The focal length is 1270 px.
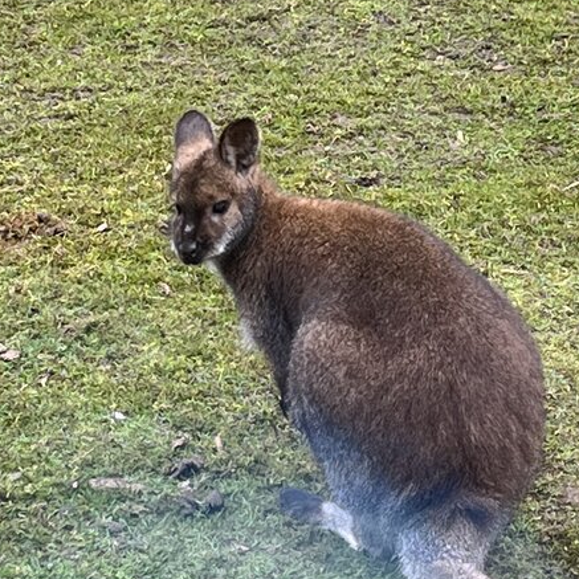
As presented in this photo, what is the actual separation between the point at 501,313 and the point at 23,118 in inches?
109

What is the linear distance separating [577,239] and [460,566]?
195 cm

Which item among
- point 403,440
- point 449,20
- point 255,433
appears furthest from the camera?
point 449,20

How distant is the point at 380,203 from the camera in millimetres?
4698

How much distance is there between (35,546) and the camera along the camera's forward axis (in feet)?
10.1

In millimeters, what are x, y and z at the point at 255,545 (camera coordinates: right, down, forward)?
(-85, 630, 3128)

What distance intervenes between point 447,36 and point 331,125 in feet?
3.32

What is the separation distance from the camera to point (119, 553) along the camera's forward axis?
3.05 metres

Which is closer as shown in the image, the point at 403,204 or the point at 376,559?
the point at 376,559

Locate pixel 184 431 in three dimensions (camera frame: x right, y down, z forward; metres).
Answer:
(-0.29, 0.40, 3.56)

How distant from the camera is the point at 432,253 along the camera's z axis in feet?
10.6

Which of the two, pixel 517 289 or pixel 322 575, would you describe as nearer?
pixel 322 575

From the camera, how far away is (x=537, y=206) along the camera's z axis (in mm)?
4683

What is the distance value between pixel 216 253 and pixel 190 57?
7.68 feet

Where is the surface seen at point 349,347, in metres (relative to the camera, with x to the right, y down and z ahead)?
(0.15, 0.14, 3.09)

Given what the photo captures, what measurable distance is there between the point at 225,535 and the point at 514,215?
197cm

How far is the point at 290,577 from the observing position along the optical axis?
302 centimetres

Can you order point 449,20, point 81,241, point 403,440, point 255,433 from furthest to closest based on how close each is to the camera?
point 449,20
point 81,241
point 255,433
point 403,440

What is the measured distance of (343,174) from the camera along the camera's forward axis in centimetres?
489

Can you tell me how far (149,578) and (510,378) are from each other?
97 cm

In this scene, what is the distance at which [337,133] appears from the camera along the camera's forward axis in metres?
5.17

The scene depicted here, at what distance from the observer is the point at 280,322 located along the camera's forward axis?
3525mm

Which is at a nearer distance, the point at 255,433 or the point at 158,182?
the point at 255,433
